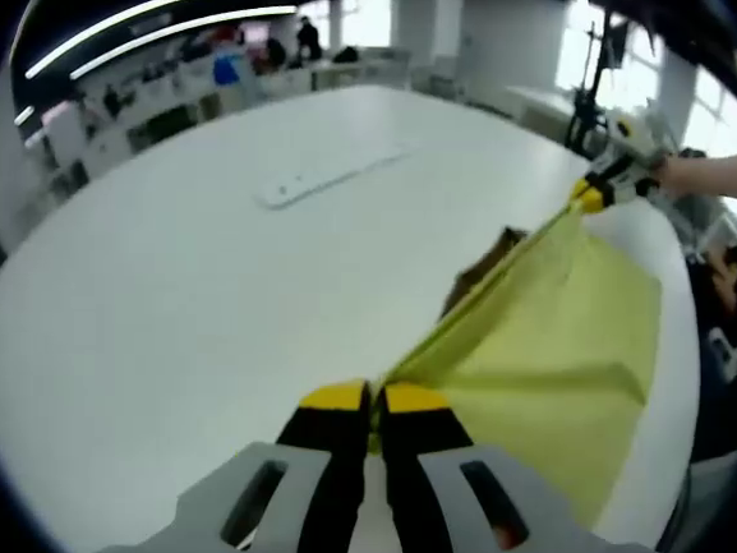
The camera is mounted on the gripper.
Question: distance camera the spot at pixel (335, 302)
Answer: Roughly 21.5 cm.

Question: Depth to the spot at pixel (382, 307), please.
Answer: Roughly 21.3 cm.

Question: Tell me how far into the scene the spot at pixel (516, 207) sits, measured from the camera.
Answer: Roughly 32.0 cm.

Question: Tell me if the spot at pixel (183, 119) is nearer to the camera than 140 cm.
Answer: No.

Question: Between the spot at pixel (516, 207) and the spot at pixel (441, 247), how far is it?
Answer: Roughly 15.5 cm.

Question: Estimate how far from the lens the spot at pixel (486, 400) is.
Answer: Roughly 13.7 cm.

